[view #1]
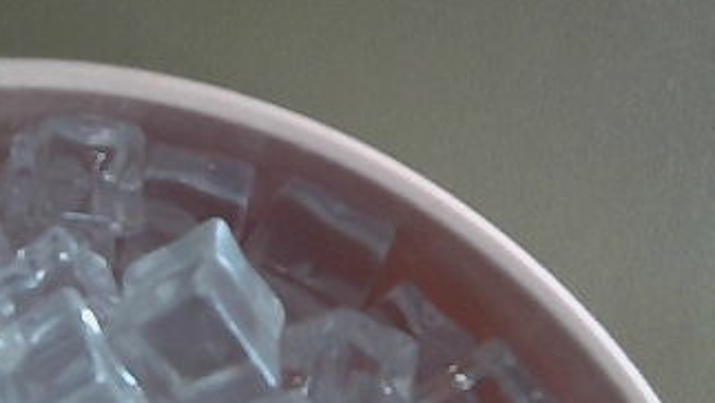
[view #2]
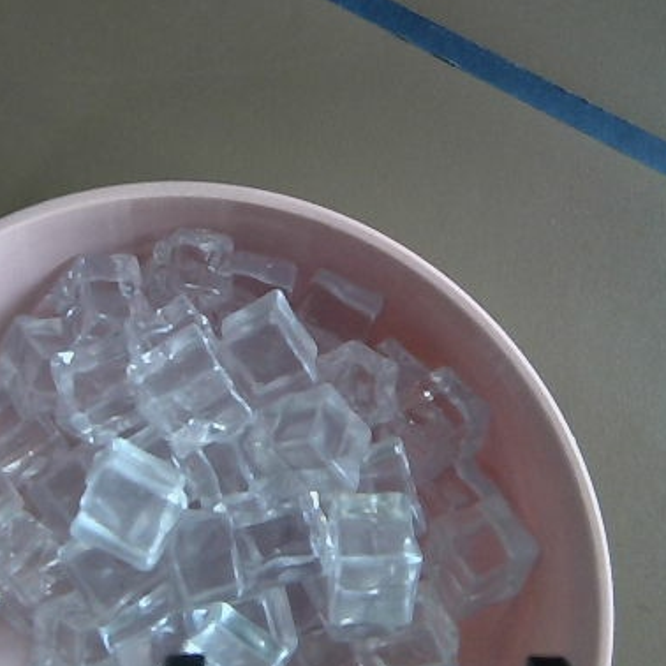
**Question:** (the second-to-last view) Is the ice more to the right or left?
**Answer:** left

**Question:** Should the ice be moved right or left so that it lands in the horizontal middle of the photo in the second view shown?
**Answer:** right

